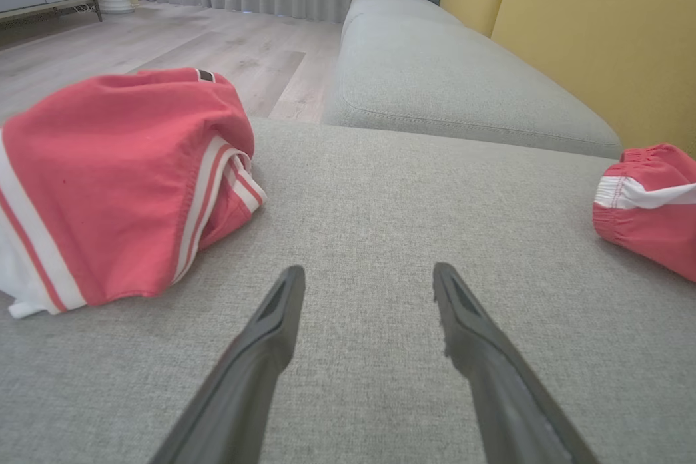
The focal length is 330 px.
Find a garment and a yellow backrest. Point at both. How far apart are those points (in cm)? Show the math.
Garment: pixel (98, 189), depth ≈ 14.3 cm
Yellow backrest: pixel (673, 59), depth ≈ 54.5 cm
Gap across the image ≈ 73.1 cm
Depth gap = 54.5 − 14.3 = 40.2 cm
Total distance = √(gap across the image² + depth gap²) = √(73.1² + 40.2²) = 83.4 cm
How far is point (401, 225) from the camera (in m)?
0.231
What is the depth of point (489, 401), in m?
0.068
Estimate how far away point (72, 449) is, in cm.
12.0
